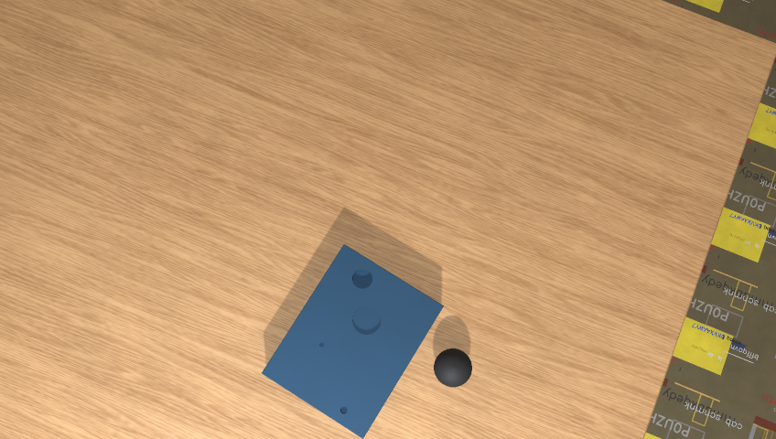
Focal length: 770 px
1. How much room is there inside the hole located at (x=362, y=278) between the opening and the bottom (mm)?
13
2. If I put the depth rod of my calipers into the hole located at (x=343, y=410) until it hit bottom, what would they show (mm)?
10
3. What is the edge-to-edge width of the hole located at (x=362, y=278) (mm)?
23
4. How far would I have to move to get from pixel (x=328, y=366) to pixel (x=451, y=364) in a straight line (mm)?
135
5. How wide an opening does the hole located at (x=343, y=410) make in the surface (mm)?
7
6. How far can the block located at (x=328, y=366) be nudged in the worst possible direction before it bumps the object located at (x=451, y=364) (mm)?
23
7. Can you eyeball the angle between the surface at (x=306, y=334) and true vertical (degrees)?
90
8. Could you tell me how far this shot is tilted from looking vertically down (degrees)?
10
